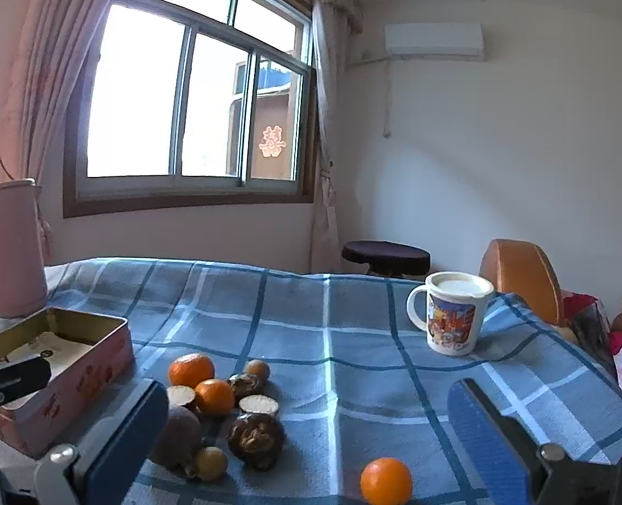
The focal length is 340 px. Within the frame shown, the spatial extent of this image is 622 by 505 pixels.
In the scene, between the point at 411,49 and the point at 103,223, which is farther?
the point at 411,49

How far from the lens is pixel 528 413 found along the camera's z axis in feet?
0.86

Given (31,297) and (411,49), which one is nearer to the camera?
(31,297)

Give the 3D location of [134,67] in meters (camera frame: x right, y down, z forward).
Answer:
(-0.819, -0.898, 1.259)

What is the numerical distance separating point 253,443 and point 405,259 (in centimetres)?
201.5

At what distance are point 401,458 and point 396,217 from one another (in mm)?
2506

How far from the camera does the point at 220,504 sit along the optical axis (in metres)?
0.17

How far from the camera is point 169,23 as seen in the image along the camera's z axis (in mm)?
1342

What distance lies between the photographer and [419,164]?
96.98 inches

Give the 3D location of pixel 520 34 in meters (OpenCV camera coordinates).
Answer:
(1.605, -1.740, 1.813)

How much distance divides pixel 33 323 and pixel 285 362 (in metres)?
0.34

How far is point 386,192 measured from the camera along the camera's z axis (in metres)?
2.64

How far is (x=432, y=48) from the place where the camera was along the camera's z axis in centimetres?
210.1

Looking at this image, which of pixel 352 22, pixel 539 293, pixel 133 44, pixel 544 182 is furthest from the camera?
pixel 352 22

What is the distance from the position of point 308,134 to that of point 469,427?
2.59m

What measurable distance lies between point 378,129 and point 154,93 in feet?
5.84

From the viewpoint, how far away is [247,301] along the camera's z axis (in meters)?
0.51

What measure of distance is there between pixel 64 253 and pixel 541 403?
146.2 centimetres

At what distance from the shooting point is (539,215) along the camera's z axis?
201.4cm

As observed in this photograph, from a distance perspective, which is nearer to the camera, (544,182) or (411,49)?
(544,182)

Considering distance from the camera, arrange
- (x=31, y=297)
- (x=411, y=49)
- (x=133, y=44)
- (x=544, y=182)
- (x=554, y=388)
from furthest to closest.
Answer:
1. (x=411, y=49)
2. (x=544, y=182)
3. (x=133, y=44)
4. (x=31, y=297)
5. (x=554, y=388)

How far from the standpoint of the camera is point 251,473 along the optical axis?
0.670 ft

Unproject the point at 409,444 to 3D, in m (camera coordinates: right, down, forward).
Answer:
(0.086, 0.163, 0.245)
